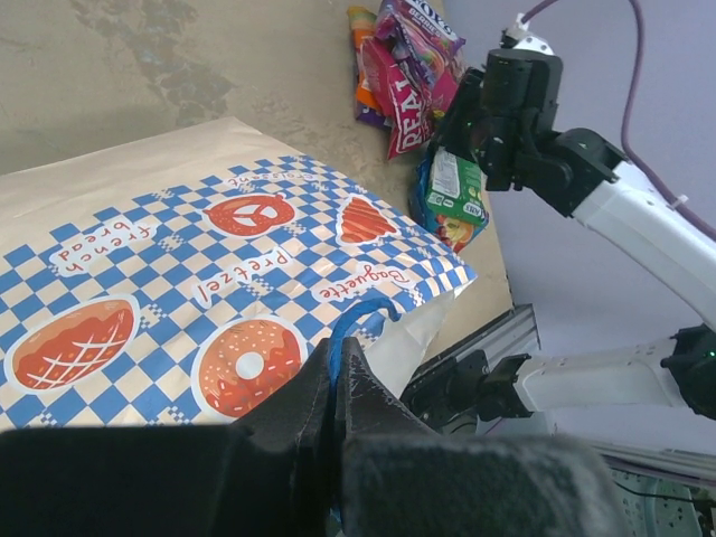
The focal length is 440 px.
Point <297, 123> is how far from point <207, 39> in centimeters? Digits only. -> 13.9
which is deeper point <487, 512> or point <151, 246> -> point <151, 246>
Is point <97, 458> further away from the camera than point <481, 123>? Return a boolean. -> false
How far is point <297, 123> from where the picture was taken in centimeters? Digits only. -> 56.9
If I drew a straight line from point <481, 123> to point <151, 246>, how long would it be in centimeters? Digits only. -> 35.7
